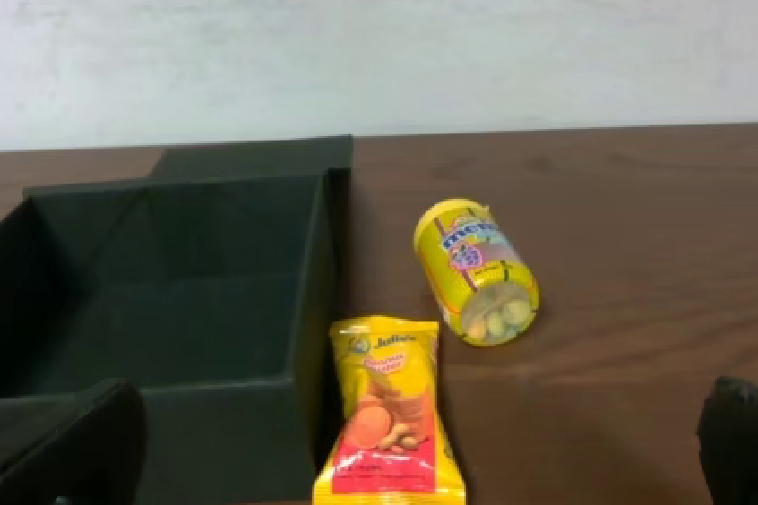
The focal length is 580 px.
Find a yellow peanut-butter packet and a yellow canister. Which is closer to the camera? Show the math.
Yellow peanut-butter packet: pixel (389, 475), depth ≈ 24.9 cm
Yellow canister: pixel (481, 278), depth ≈ 31.2 cm
Compare the depths: 24.9 < 31.2
Closer: yellow peanut-butter packet
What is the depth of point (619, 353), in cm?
33.2
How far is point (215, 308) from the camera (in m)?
0.38
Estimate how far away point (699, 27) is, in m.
0.55
